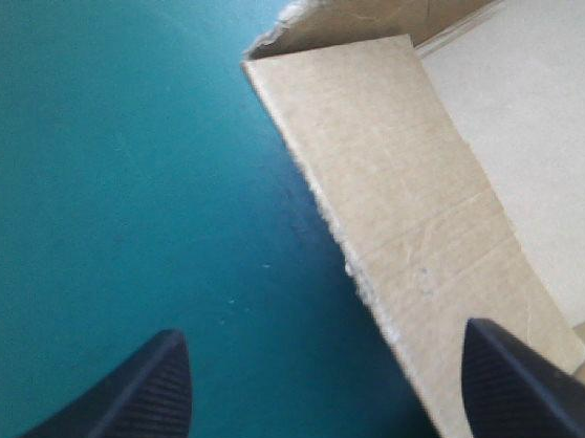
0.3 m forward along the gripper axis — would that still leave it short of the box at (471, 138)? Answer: no
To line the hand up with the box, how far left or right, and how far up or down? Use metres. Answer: 0.082 right, 0.017 up
